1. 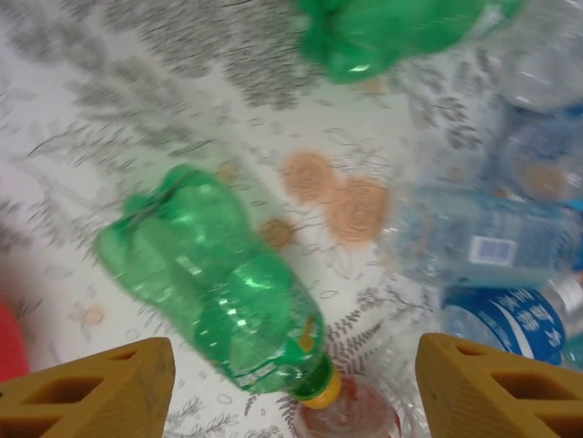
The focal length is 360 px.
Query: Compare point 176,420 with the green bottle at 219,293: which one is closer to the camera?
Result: the green bottle at 219,293
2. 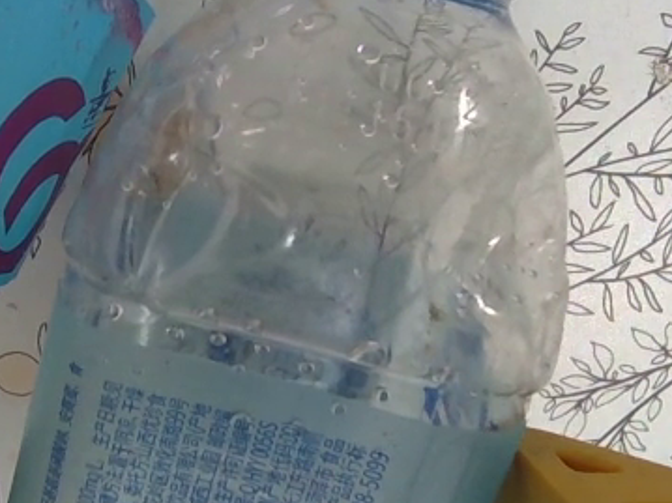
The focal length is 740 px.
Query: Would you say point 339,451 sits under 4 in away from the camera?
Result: yep
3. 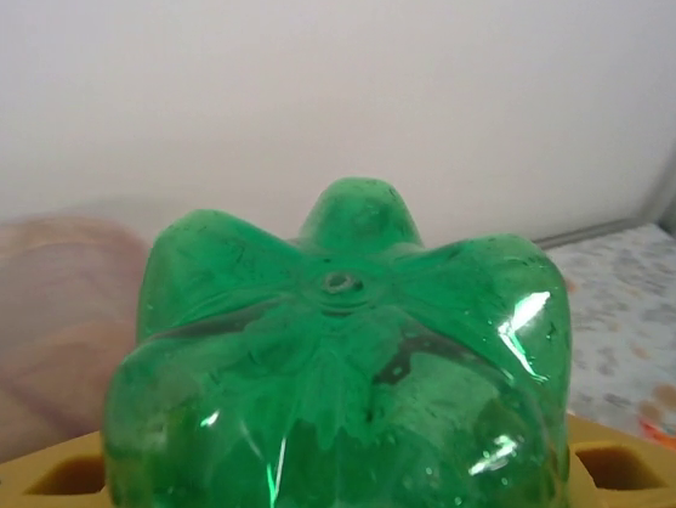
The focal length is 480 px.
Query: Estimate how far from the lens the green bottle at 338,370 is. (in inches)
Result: 2.4 in
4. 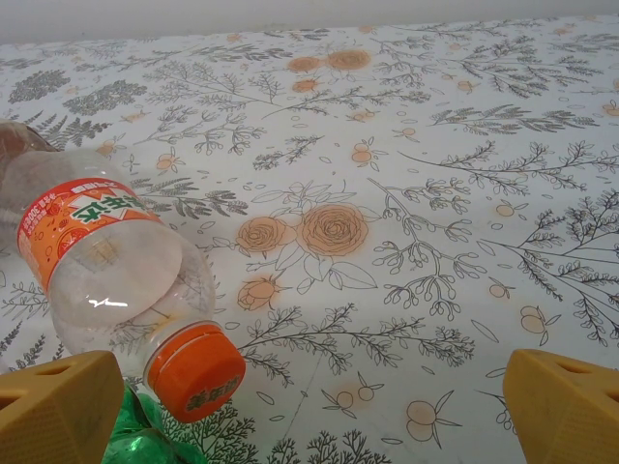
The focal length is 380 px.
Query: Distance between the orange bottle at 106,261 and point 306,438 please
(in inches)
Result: 4.1 in
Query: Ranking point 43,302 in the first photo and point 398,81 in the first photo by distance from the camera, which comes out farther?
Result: point 398,81 in the first photo
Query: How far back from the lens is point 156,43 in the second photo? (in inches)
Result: 4.4 in
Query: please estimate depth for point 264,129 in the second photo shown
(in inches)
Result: 2.9 in
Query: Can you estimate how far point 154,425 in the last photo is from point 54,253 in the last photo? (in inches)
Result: 3.0 in
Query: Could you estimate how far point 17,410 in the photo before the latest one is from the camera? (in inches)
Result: 14.6 in
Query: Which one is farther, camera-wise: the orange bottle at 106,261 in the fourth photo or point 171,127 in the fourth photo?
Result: point 171,127 in the fourth photo
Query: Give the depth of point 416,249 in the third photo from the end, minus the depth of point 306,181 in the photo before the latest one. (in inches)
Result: -20.4 in
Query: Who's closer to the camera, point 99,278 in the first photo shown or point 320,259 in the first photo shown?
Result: point 99,278 in the first photo shown
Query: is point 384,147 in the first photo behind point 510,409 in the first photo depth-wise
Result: yep
